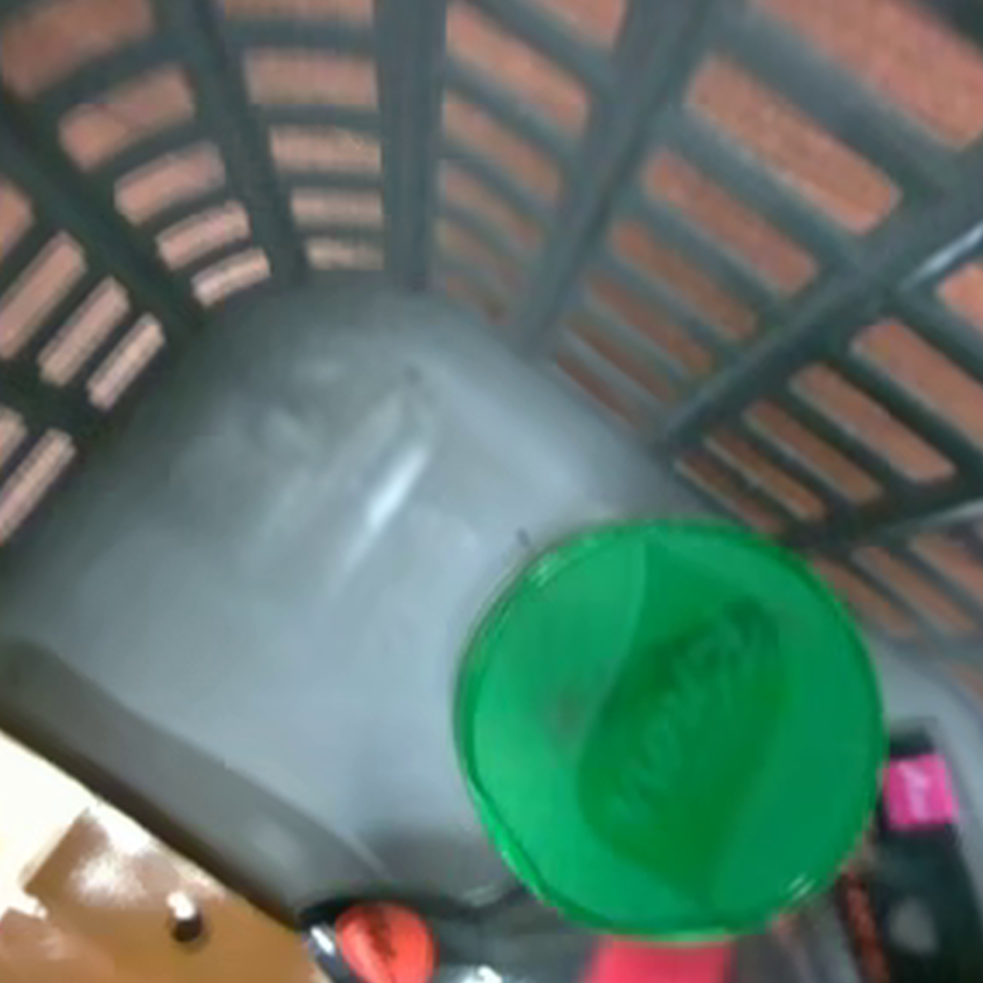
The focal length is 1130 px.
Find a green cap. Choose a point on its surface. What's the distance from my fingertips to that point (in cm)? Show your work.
Where the fingertips would meet: at (437, 905), depth: about 9.5 cm
Green cap: at (666, 700), depth: about 17.8 cm
Forward = object depth - fingertip depth = 17.8 - 9.5 = 8.3 cm
Right of the fingertips: about 3.5 cm
Down from the fingertips: about -0.3 cm
Distance = sqrt(forward^2 + right^2 + down^2) = sqrt(8.3^2 + 3.5^2 + (-0.3)^2) = 9.0 cm
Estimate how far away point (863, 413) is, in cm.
17.6
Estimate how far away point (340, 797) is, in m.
0.260
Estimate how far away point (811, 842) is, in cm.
17.6
